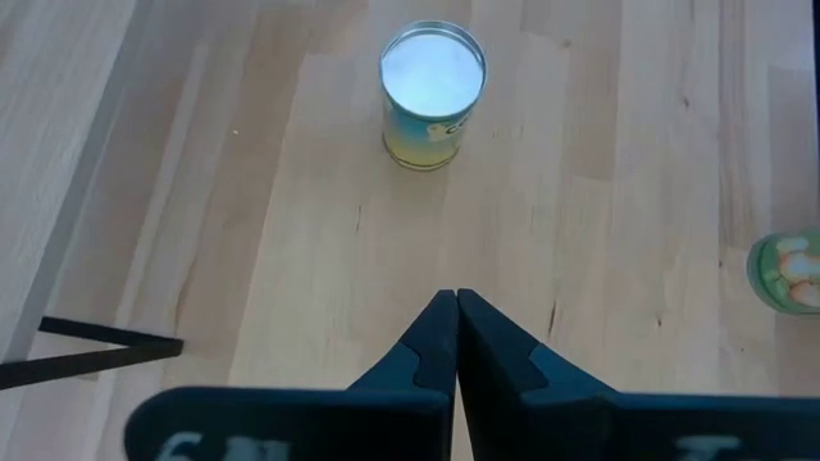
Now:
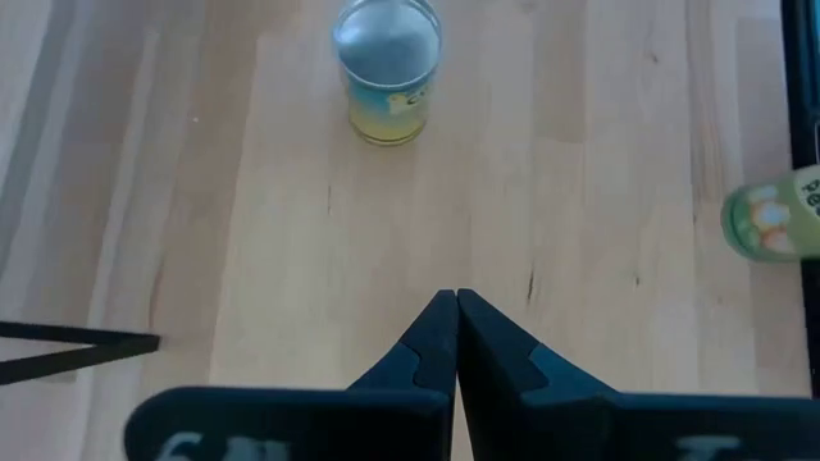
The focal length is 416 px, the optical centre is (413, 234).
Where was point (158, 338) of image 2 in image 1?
[181, 343]
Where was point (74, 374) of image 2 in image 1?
[98, 375]
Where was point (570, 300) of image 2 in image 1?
[591, 337]
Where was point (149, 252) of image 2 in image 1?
[180, 258]
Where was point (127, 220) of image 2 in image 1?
[162, 225]
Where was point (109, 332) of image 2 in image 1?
[137, 333]
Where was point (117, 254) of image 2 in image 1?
[149, 257]
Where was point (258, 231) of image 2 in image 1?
[287, 245]
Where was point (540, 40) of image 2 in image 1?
[574, 78]
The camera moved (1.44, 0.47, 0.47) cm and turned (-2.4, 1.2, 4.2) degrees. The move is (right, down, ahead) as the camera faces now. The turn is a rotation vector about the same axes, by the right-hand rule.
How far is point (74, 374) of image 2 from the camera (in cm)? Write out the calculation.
Match in image 1: (98, 375)
Lens distortion: small
With the camera's turn undone = (98, 375) rotated by (2.4, -1.2, -4.2) degrees = (99, 381)
Disparity in x = 99 - 74 = 25 px
Pixels from centre = 99 - 413 = -314 px
Depth = (focal length * move right - pixels from centre * move ahead) / disparity = (416 * 1.44 - (-314) * 0.47) / 25 = (599.04 - (-147.58)) / 25 = 746.62 / 25 = 29.9 cm
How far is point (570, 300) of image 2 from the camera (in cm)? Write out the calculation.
Match in image 1: (591, 337)
Lens distortion: small
With the camera's turn undone = (591, 337) rotated by (2.4, -1.2, -4.2) degrees = (586, 305)
Disparity in x = 586 - 570 = 16 px
Pixels from centre = 586 - 413 = 173 px
Depth = (focal length * move right - pixels from centre * move ahead) / disparity = (416 * 1.44 - 173 * 0.47) / 16 = (599.04 - 81.31) / 16 = 517.73 / 16 = 32.4 cm
